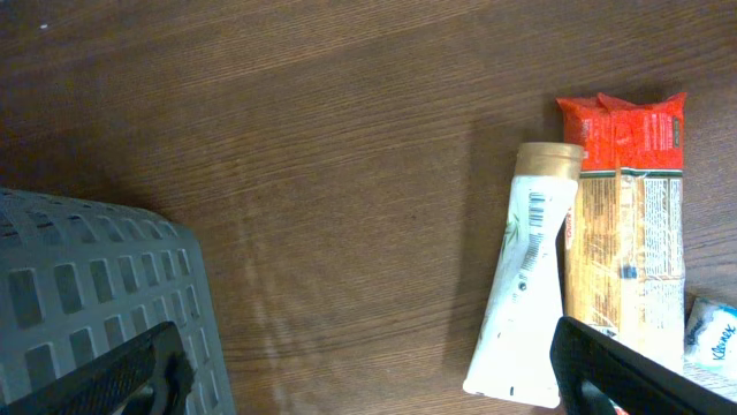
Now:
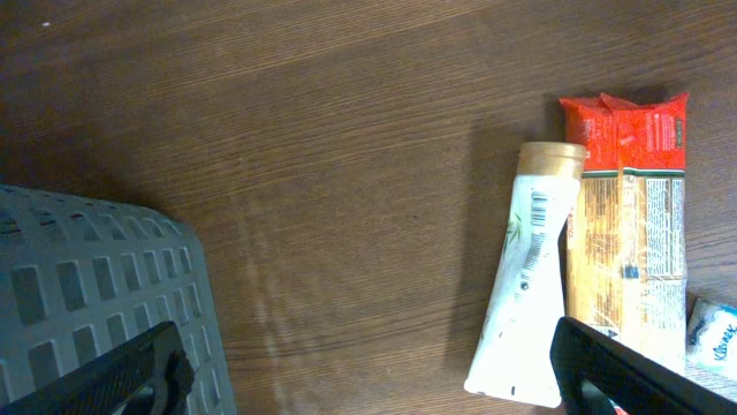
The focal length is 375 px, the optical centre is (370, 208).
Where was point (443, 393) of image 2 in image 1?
[443, 394]
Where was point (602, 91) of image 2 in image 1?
[600, 91]
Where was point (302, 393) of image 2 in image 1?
[301, 394]
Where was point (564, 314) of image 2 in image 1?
[563, 314]
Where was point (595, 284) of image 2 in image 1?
[594, 284]
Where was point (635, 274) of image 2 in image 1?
[633, 274]
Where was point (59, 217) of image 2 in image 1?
[56, 219]
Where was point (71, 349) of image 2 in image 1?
[68, 352]
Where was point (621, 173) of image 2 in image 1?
[619, 173]
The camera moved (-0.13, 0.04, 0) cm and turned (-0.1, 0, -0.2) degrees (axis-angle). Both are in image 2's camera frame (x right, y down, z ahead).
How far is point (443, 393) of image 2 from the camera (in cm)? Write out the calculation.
Match in image 1: (443, 394)
Lens distortion: small
Corrected for the turn = (443, 394) rotated by (0.1, 0, 0.2) degrees = (442, 393)
Disparity in x = 442 - 443 = -1 px, too small to triangulate
Estimated depth ≈ 33.7 cm
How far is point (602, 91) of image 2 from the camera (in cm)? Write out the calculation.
Match in image 1: (600, 91)
Lens distortion: small
Corrected for the turn = (600, 91) rotated by (0.1, 0, 0.2) degrees = (601, 91)
Disparity in x = 601 - 602 = -1 px, too small to triangulate
Estimated depth ≈ 32.1 cm
